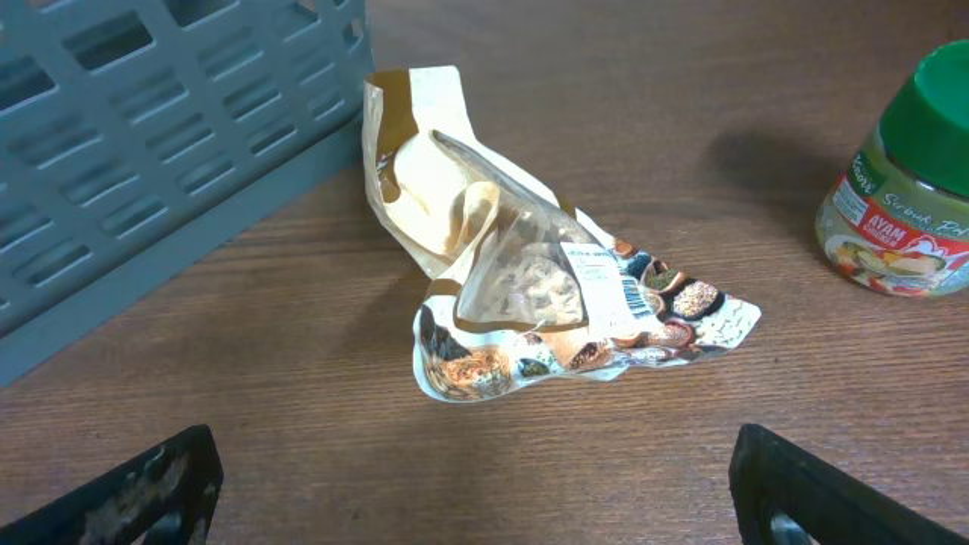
Which vertical direction in the frame gets the snack pouch near (553, 303) over to the jar near (894, 214)? Up.
To bring the jar near (894, 214) to the snack pouch near (553, 303), should the robot move it toward the left or the right side of the image? Left.
After a forward step of 5.8 cm, would the gripper's fingertips sit short of the jar near (894, 214)? (yes/no) Yes.
